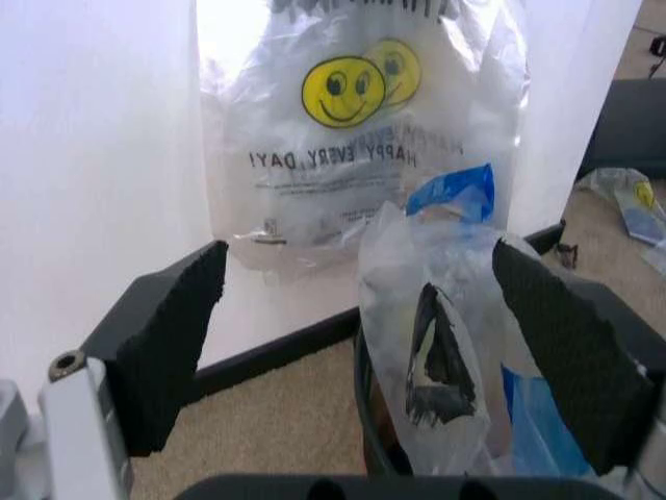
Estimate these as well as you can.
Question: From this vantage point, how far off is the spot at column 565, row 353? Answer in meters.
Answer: ~0.088 meters.

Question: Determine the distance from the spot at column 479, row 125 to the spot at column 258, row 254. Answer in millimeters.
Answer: ~272 millimeters.

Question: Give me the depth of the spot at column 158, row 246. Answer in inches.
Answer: ~16.7 inches.

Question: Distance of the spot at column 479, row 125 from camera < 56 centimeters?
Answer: Yes.

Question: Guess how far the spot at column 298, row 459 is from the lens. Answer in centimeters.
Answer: ~51.8 centimeters.

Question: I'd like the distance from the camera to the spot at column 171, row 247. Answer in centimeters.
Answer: ~43.2 centimeters.

